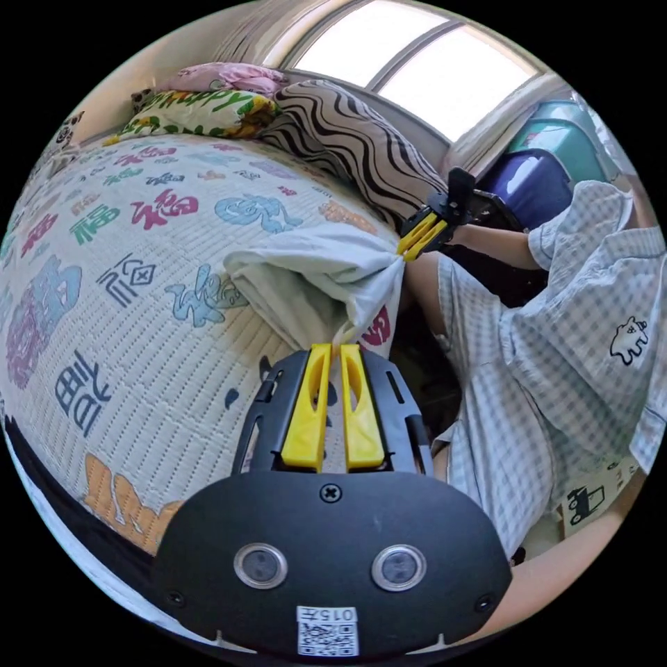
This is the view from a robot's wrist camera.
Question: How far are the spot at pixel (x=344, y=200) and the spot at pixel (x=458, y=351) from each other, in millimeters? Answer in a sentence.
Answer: The segment joining the spot at pixel (x=344, y=200) and the spot at pixel (x=458, y=351) has a length of 539 millimeters.

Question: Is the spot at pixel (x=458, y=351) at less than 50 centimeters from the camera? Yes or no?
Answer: yes

